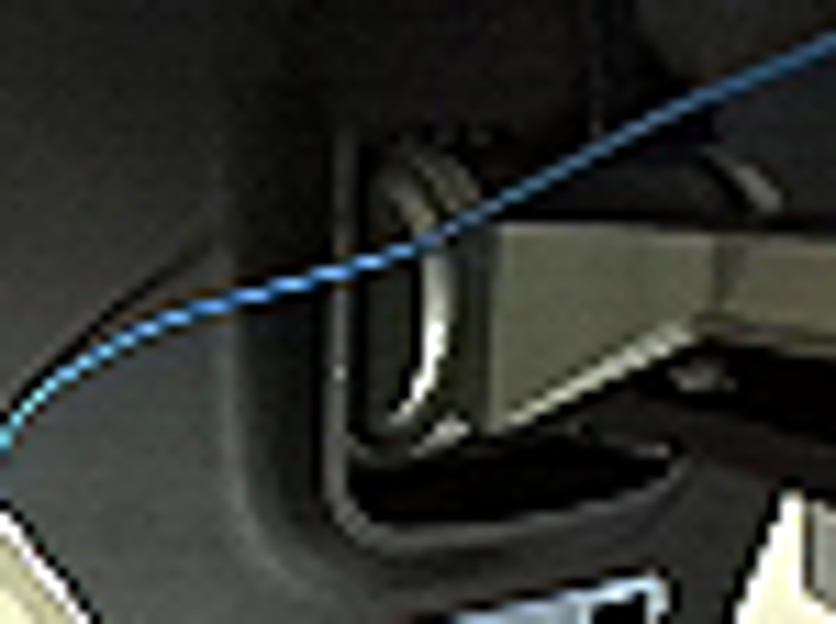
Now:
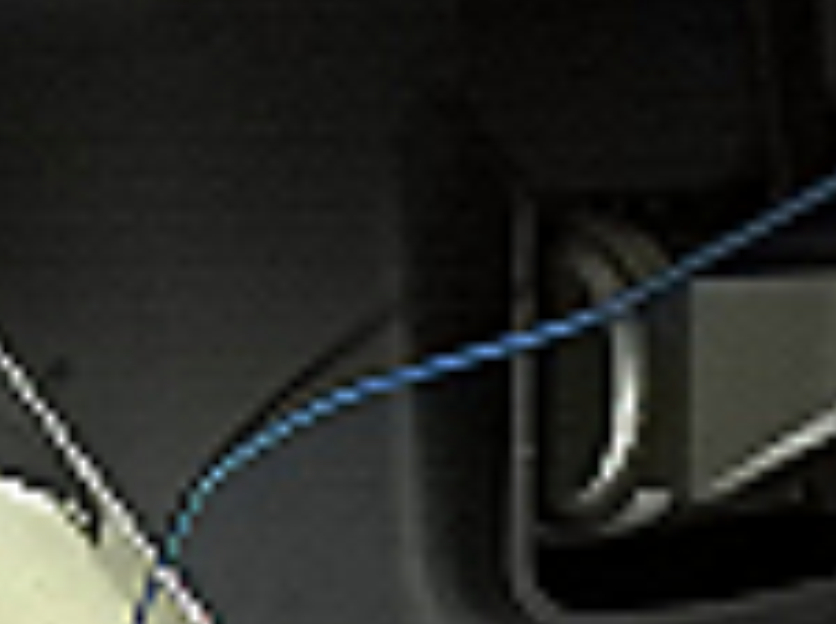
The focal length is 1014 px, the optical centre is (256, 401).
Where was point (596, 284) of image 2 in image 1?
[413, 213]
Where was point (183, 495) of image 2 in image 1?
[5, 417]
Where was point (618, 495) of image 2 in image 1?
[428, 418]
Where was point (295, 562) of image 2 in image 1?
[116, 485]
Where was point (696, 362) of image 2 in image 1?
[495, 290]
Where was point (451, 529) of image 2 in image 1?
[271, 452]
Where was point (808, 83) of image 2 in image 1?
[622, 25]
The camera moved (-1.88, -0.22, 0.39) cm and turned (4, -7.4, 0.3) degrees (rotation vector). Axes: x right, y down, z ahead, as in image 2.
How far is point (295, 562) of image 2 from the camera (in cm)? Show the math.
In image 1: (116, 485)
Lens distortion: small
Without the rotation = (116, 485) rotated by (-4, 7.4, -0.3) degrees = (248, 556)
Parallax in x = 248 − 295 = -47 px
Pixels from centre = 248 − 256 = -8 px
Depth = (focal length × move right − pixels from centre × move ahead) ÷ parallax = (1014 × (-1.88) − (-8) × 0.39) ÷ (-47) = (-1906.32 − (-3.12)) ÷ (-47) = -1903.2 ÷ (-47) = 40.5 cm
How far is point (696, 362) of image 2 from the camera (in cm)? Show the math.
In image 1: (495, 290)
Lens distortion: small
Without the rotation = (495, 290) rotated by (-4, 7.4, -0.3) degrees = (636, 357)
Parallax in x = 636 − 696 = -60 px
Pixels from centre = 636 − 256 = 380 px
Depth = (focal length × move right − pixels from centre × move ahead) ÷ parallax = (1014 × (-1.88) − 380 × 0.39) ÷ (-60) = (-1906.32 − 148.2) ÷ (-60) = -2054.52 ÷ (-60) = 34.2 cm
